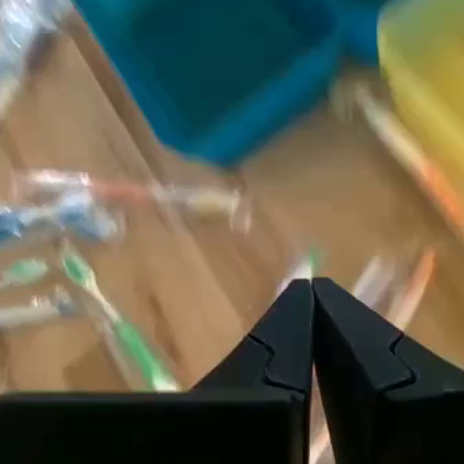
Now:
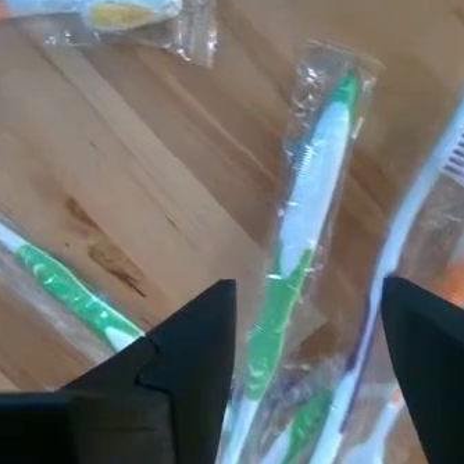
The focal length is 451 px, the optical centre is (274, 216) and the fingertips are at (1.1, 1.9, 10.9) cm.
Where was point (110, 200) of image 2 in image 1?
[174, 301]
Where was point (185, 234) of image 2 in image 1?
[210, 324]
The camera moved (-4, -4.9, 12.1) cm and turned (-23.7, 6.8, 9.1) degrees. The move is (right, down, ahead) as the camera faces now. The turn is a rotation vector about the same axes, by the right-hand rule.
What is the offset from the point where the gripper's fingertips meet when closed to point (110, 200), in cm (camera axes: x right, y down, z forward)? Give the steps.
Match in image 1: (174, 301)
Lens distortion: small
Corrected for the turn = (174, 301) rotated by (23.7, -6.8, -9.1) degrees = (116, 132)
Parallax in y = 132 - 200 = -68 px
Pixels from centre = 132 - 216 = -84 px
Depth = (focal length × move down - pixels from centre × move ahead) / parallax = (451 × (-4.9) - (-84) × 12.1) / (-68) = (-2209.9 - (-1016.4)) / (-68) = -1193.5 / (-68) = 17.6 cm
Right of the camera = (x - centre x) × depth / focal length = (110 - 274) × 17.6 / 451 = -6.4 cm
Down from the camera = (y - centre y) × depth / focal length = (200 - 216) × 17.6 / 451 = -0.6 cm
From the fingertips = (right, down, depth) - fingertips = (-6.4, -0.6, 17.6) - (1.1, 1.9, 10.9) = (-7.5, -2.5, 6.7) cm
Is that point where the fingertips would close? no
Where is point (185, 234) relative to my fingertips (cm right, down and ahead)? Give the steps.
Match in image 1: (210, 324)
Lens distortion: small
Corrected for the turn = (210, 324) rotated by (23.7, -6.8, -9.1) degrees = (158, 149)
Parallax in y = 149 - 234 = -85 px
Pixels from centre = 149 - 216 = -67 px
Depth = (focal length × move down - pixels from centre × move ahead) / parallax = (451 × (-4.9) - (-67) × 12.1) / (-85) = (-2209.9 - (-810.7)) / (-85) = -1399.2 / (-85) = 16.5 cm
Right of the camera = (x - centre x) × depth / focal length = (185 - 274) × 16.5 / 451 = -3.3 cm
Down from the camera = (y - centre y) × depth / focal length = (234 - 216) × 16.5 / 451 = 0.7 cm
From the fingertips = (right, down, depth) - fingertips = (-3.3, 0.7, 16.5) - (1.1, 1.9, 10.9) = (-4.4, -1.2, 5.6) cm
Is that point where the fingertips would close? no
